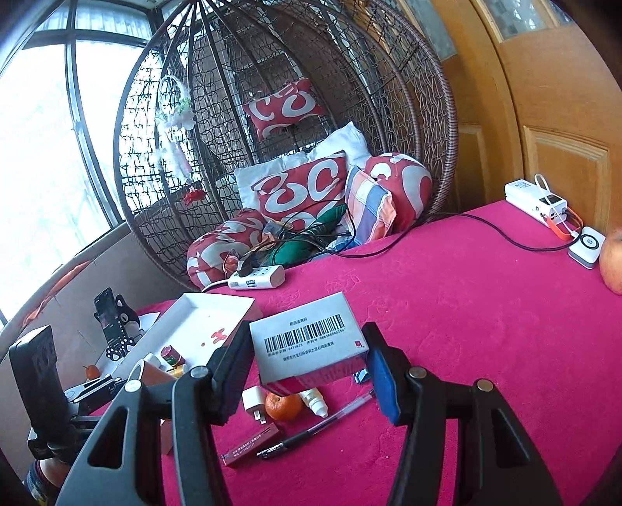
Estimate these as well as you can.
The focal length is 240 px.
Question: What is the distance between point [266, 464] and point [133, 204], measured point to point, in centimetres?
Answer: Close to 77.2 centimetres.

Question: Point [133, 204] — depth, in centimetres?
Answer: Approximately 59.8 centimetres.

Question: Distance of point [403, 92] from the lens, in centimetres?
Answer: It's roughly 54.6 centimetres from the lens.

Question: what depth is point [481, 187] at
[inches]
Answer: Maybe 20.7 inches.

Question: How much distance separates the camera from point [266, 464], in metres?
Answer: 0.183 metres or so.

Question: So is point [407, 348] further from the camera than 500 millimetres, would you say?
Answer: No

